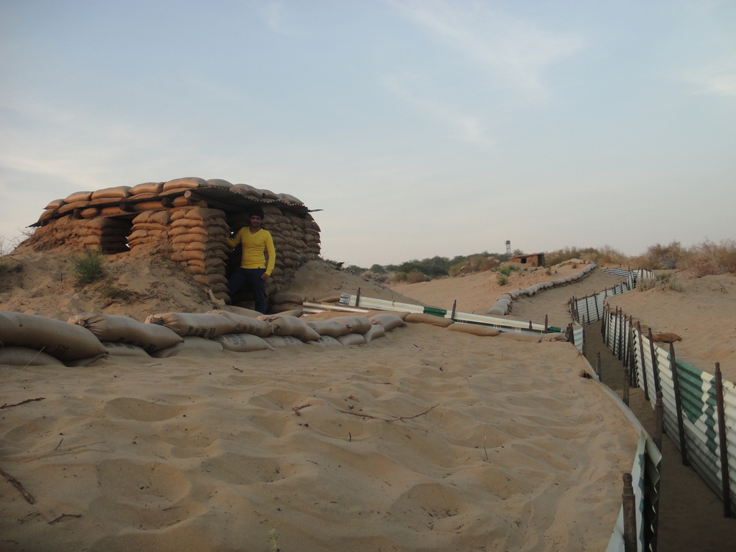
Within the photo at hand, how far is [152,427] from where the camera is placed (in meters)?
1.97

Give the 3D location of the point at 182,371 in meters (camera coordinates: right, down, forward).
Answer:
(-1.13, 0.58, 2.96)

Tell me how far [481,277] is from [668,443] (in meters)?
17.4

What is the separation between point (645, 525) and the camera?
82.1 inches

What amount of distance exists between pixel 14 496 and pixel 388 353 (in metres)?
3.66

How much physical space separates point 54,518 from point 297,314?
592cm

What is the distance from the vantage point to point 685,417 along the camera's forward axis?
11.7ft

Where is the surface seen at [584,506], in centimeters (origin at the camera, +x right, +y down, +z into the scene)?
(91, 97, 205)

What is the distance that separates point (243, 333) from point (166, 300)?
9.00 feet

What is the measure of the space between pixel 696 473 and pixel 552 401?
1.00 metres

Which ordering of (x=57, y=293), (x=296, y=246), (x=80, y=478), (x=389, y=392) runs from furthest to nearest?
(x=296, y=246) → (x=57, y=293) → (x=389, y=392) → (x=80, y=478)

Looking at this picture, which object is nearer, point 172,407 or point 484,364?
point 172,407

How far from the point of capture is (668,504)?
9.71ft

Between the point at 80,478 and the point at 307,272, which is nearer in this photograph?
the point at 80,478

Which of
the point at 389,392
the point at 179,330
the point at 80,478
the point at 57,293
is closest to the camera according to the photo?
the point at 80,478

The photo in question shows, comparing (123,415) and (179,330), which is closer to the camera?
(123,415)

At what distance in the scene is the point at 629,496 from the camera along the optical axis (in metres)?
1.52

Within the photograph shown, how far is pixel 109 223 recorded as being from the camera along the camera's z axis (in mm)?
8008

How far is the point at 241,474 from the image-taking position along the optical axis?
68.5 inches

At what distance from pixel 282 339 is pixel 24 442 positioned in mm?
2805

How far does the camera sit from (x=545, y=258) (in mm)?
32031

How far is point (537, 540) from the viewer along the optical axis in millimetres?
1749

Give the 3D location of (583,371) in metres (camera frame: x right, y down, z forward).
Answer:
(2.01, 0.89, 4.53)
